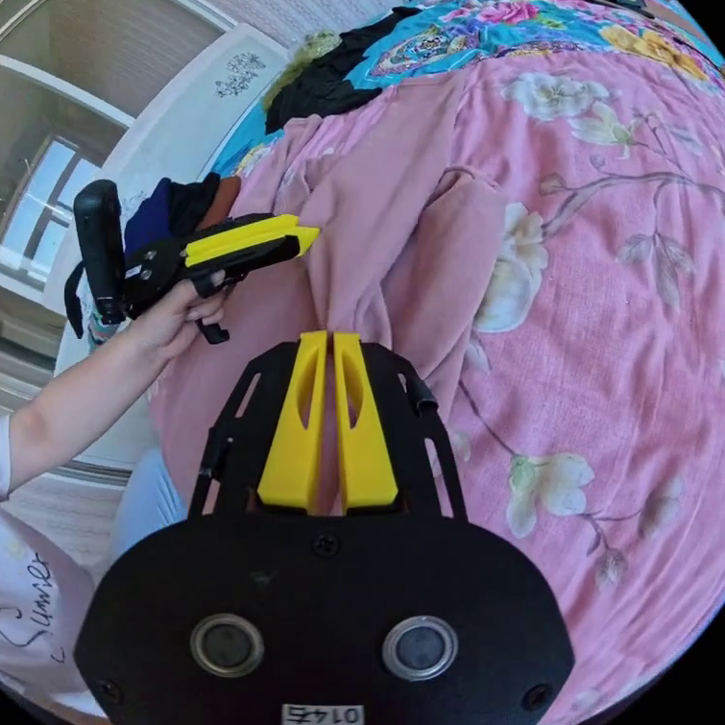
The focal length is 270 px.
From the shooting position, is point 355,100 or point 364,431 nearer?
point 364,431

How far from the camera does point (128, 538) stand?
0.388 metres

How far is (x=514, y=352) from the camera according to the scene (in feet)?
0.598

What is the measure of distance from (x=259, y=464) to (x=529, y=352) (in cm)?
18.6

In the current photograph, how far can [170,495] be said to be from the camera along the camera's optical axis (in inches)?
19.96

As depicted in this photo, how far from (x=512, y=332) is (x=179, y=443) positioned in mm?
559

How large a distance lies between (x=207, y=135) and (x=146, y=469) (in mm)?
1529

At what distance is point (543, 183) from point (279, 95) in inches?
40.50

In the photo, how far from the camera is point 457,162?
0.236 metres

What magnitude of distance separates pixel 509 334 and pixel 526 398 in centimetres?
4.9

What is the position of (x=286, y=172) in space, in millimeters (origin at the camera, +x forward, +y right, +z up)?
(459, -150, 395)

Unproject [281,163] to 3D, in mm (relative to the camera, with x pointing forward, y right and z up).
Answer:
(487, -173, 447)

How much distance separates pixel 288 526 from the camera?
1.96 inches

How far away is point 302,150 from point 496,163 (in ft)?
1.474

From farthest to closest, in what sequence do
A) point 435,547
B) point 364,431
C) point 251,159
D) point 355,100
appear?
point 251,159 → point 355,100 → point 364,431 → point 435,547

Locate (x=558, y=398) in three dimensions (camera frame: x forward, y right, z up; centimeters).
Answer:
(15.8, 13.3, -2.7)

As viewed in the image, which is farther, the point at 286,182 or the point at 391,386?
the point at 286,182

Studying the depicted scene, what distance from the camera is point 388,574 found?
0.044m

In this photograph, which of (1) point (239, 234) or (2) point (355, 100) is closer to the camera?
(1) point (239, 234)

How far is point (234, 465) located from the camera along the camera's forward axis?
6.4 cm

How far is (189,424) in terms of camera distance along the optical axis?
41.8cm

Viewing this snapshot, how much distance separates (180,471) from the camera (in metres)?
0.427

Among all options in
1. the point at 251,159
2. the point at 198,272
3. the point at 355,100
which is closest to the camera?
the point at 198,272
